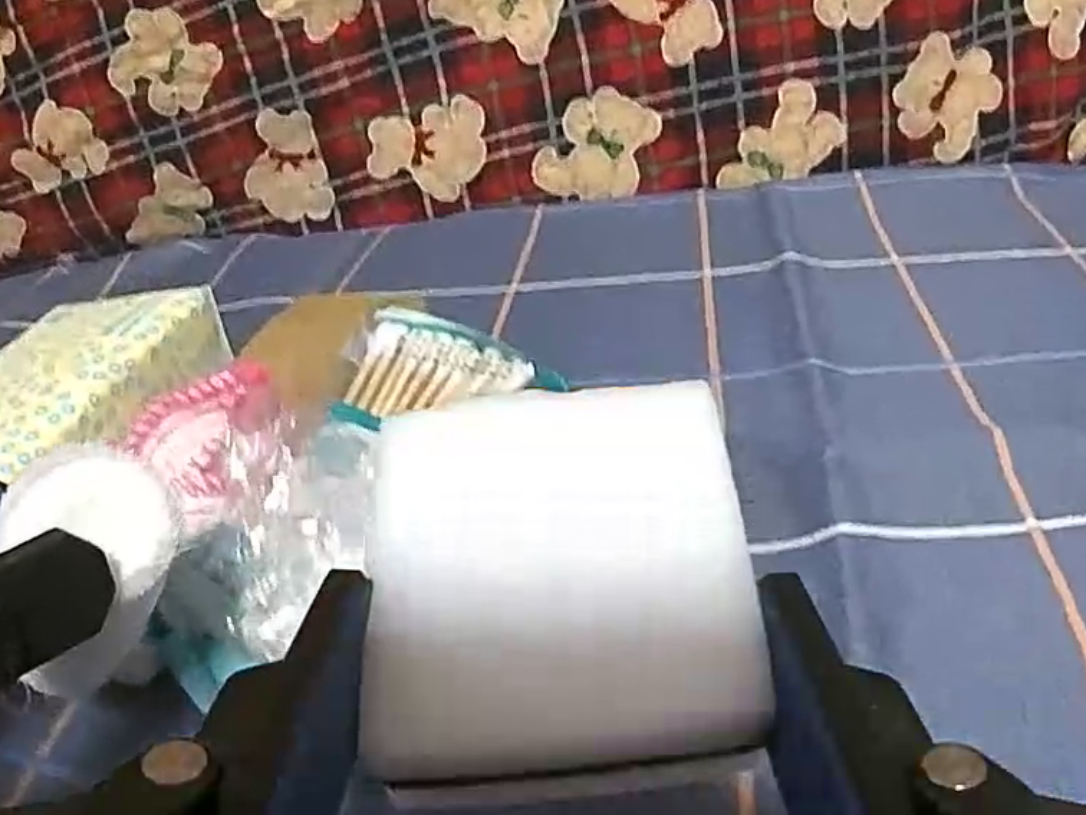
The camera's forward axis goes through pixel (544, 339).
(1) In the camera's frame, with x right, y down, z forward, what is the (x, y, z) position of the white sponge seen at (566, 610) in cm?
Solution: (0.1, 3.2, 11.1)
